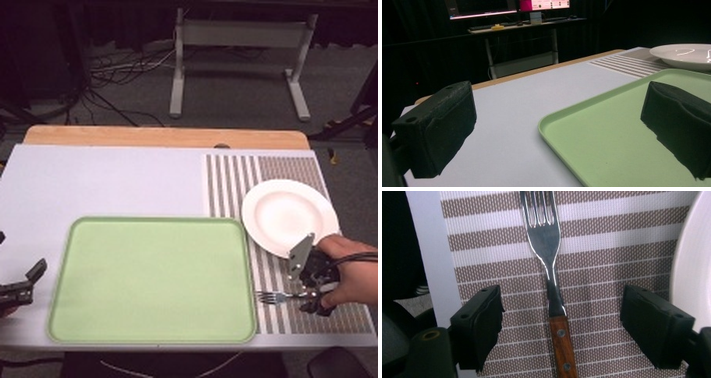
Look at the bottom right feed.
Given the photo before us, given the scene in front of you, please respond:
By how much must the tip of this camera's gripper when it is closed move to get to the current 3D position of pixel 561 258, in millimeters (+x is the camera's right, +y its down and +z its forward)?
(2, -27, 10)

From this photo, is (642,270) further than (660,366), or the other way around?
(642,270)

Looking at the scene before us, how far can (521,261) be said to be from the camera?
0.12 meters

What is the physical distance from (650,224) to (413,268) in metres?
0.25

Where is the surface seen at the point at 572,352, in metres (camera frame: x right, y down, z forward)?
(0.019, 0.049, 0.121)

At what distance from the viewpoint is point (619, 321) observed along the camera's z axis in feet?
0.44

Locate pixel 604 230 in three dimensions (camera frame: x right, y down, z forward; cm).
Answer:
(4.2, -3.9, 12.0)

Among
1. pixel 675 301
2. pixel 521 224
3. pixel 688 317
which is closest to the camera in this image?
pixel 688 317

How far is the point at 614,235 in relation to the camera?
12.1 cm

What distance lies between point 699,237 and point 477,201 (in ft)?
0.44

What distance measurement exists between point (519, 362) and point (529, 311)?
0.04m

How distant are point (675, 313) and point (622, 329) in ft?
0.24

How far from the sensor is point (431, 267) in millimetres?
119

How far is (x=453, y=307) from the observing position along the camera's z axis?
125mm

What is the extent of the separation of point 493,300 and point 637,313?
7.3cm

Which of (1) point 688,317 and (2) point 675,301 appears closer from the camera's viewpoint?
(1) point 688,317

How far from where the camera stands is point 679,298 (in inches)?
3.81

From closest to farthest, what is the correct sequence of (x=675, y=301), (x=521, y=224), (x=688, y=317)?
1. (x=688, y=317)
2. (x=675, y=301)
3. (x=521, y=224)

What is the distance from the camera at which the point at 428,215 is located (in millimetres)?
113

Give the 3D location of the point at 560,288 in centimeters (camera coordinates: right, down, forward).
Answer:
(1.1, 0.3, 12.7)

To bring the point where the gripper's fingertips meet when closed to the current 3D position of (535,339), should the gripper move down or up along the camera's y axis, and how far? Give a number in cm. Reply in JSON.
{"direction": "down", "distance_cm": 3.5}

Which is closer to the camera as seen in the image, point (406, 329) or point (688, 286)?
point (688, 286)

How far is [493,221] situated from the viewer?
0.380 ft

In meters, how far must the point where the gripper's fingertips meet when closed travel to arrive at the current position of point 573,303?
0.02

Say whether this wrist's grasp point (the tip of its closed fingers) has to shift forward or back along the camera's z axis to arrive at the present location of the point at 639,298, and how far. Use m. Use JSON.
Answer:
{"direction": "back", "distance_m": 0.030}

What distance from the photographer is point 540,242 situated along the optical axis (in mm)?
118

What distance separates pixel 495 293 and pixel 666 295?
0.424 ft
